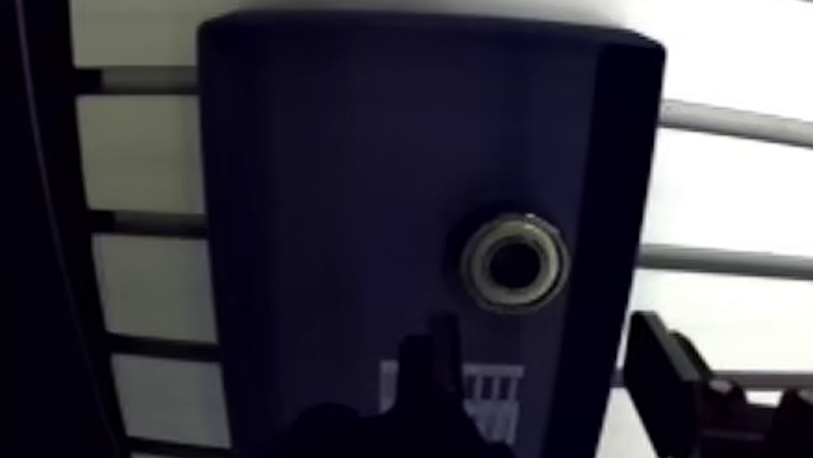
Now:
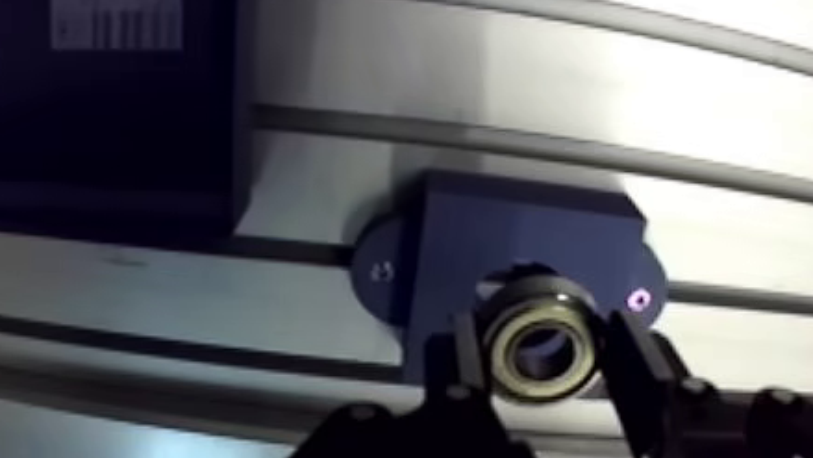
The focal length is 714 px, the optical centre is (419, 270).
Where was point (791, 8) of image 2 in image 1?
out of view
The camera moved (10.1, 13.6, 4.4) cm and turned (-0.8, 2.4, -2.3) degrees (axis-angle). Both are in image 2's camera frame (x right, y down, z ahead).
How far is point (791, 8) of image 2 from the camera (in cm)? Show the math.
Same point in image 1: out of view, so can't triangulate
Depth by eye: about 21.9 cm
